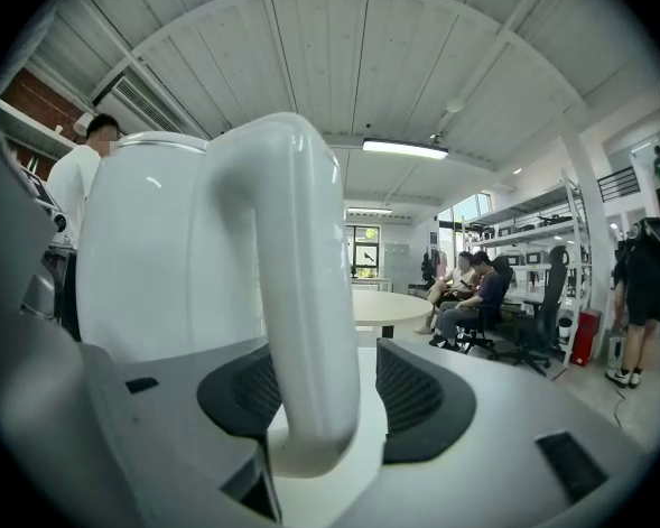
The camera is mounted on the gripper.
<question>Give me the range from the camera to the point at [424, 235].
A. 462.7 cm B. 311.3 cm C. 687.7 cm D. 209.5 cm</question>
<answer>A. 462.7 cm</answer>
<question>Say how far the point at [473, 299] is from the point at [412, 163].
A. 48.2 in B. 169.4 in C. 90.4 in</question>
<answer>C. 90.4 in</answer>
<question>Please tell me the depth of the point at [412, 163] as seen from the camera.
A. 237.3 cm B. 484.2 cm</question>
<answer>A. 237.3 cm</answer>
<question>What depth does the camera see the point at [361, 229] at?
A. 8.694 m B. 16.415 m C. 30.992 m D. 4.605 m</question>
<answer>D. 4.605 m</answer>
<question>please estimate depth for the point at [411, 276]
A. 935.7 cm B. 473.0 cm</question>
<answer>B. 473.0 cm</answer>
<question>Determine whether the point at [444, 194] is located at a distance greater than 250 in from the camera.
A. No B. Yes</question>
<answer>A. No</answer>
